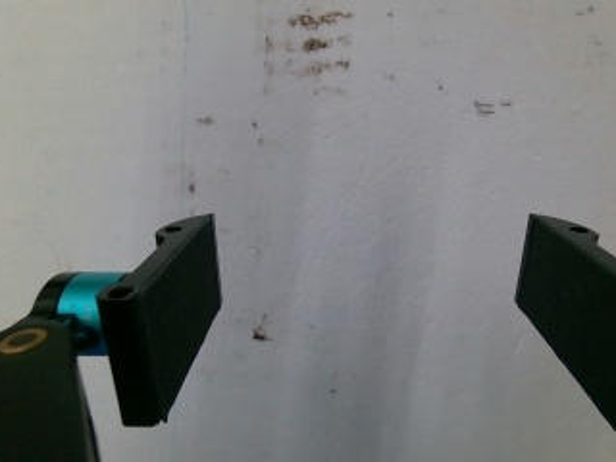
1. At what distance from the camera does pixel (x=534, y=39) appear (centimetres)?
Estimated at 17.5 centimetres.
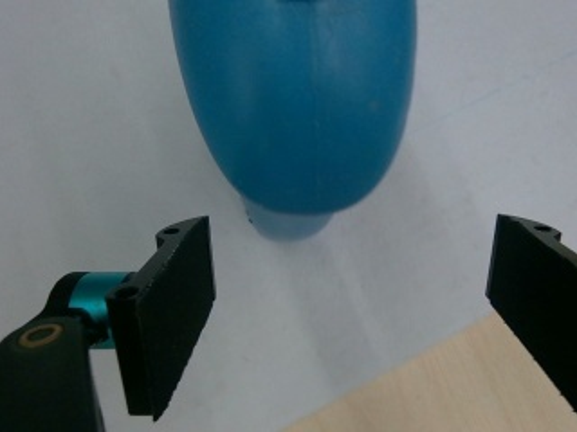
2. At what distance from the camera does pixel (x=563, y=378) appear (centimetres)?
Estimated at 7.3 centimetres.
